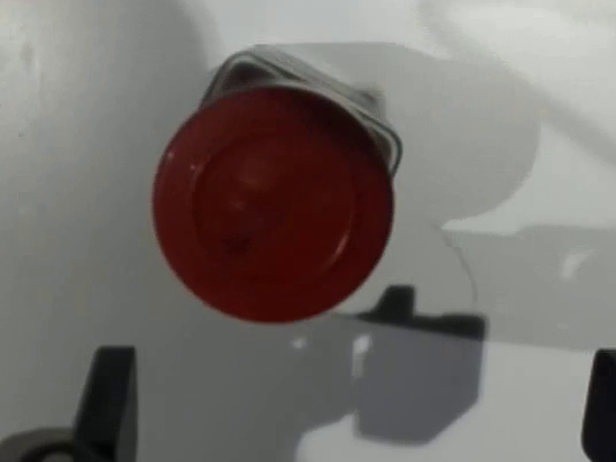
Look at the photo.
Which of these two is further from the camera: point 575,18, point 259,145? point 575,18
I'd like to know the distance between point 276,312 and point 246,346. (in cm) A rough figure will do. 12 cm
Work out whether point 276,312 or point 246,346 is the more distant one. point 246,346
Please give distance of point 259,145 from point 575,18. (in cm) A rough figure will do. 14 cm
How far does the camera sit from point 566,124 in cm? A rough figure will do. 26 cm
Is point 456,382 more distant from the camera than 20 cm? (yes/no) yes
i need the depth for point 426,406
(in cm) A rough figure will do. 28 cm
